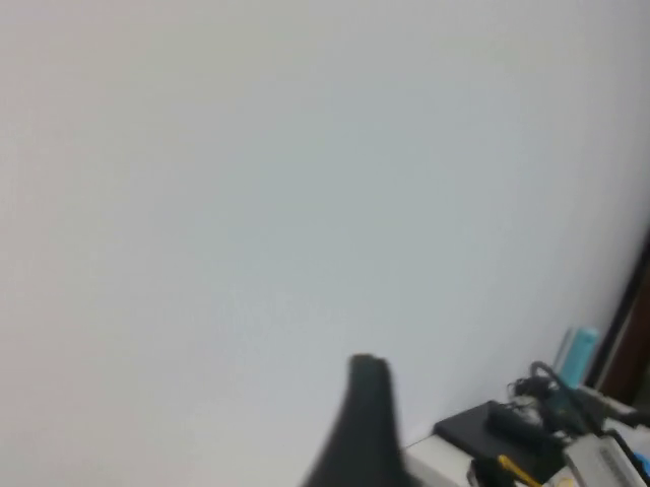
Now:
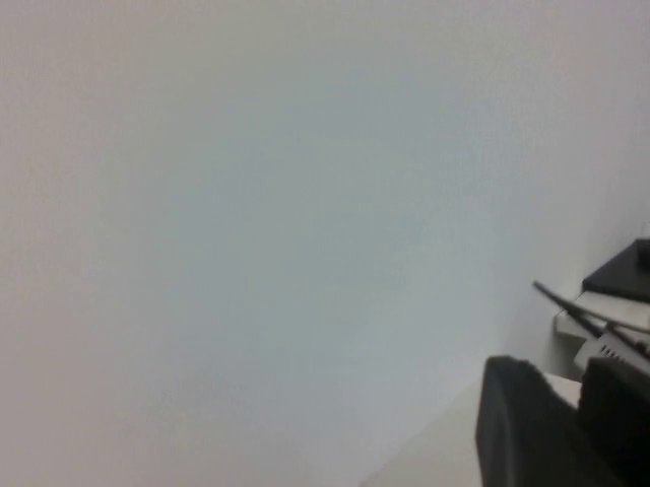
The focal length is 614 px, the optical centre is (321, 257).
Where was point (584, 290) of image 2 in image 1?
[433, 434]
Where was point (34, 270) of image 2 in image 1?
out of view
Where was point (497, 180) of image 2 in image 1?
[396, 303]
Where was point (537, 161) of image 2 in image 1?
[434, 300]
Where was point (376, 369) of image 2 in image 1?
[224, 451]
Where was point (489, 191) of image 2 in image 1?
[386, 311]
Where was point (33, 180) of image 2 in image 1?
out of view
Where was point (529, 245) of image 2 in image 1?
[403, 374]
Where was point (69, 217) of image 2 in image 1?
out of view
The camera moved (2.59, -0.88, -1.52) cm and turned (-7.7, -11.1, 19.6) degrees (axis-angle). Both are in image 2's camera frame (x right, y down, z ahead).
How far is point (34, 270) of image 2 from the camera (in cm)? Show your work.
Match in image 1: out of view, so can't triangulate
Depth by eye ≈ 42.0 cm
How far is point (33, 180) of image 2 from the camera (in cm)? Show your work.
Match in image 1: out of view, so can't triangulate
Depth by eye ≈ 40.7 cm
